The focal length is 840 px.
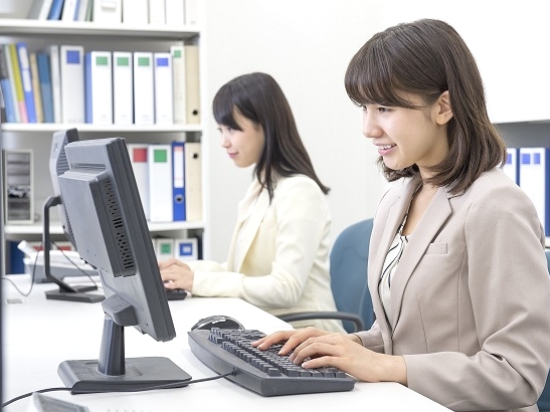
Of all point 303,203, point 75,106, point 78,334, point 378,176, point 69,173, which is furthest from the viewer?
point 378,176

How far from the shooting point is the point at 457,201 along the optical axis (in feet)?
4.96

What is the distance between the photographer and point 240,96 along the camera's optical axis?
2.67m

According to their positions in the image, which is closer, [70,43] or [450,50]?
[450,50]

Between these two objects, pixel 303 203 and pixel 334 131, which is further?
pixel 334 131

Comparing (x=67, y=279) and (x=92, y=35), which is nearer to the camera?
(x=67, y=279)

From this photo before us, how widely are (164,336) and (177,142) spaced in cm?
231

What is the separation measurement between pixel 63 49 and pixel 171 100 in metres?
0.46

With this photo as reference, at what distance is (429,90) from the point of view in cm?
153

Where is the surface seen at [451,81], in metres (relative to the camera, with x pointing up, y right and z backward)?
(0.22, 0.32, -1.52)

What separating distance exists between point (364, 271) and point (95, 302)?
2.61 ft

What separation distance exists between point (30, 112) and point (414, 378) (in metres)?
2.34

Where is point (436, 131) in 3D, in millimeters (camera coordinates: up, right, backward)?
(140, 302, -1572)

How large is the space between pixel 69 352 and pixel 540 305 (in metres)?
0.88

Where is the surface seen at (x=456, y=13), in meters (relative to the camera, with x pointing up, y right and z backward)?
(0.77, 0.73, -3.35)

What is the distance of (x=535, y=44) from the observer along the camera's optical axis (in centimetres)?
271

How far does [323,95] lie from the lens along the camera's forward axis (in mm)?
4012

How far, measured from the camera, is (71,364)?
1411 mm

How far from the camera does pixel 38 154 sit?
3520mm

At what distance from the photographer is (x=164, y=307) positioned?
46.4 inches

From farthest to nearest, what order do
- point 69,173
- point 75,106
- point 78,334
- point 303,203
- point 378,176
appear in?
point 378,176, point 75,106, point 303,203, point 78,334, point 69,173

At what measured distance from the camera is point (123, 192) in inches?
45.6

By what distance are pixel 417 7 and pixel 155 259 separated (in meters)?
2.80
